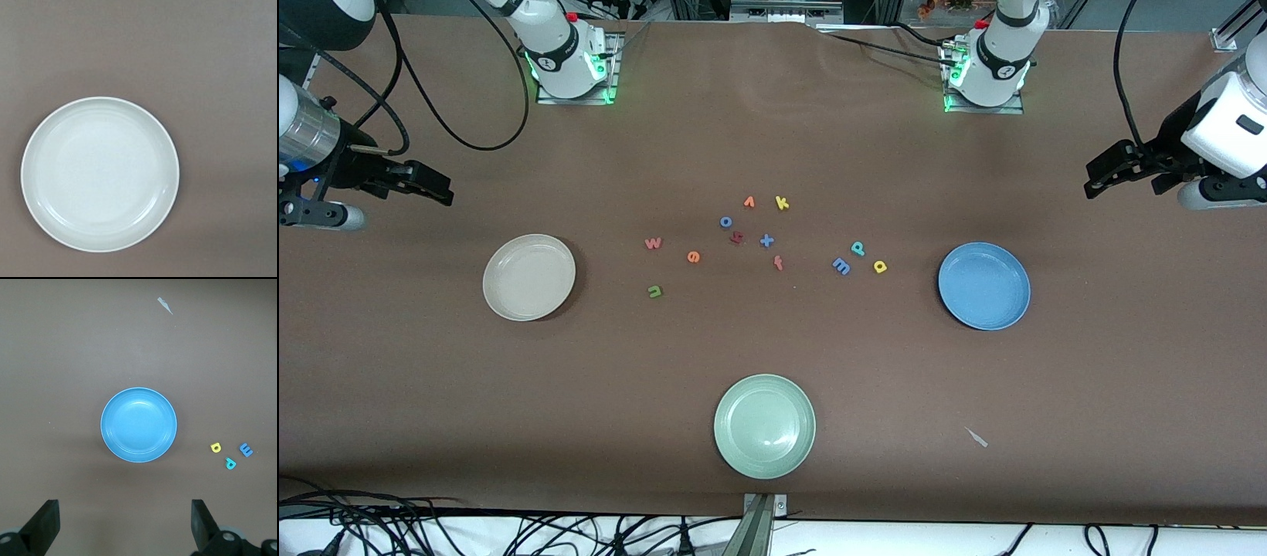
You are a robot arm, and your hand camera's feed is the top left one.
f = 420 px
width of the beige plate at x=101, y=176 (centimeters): 19.9
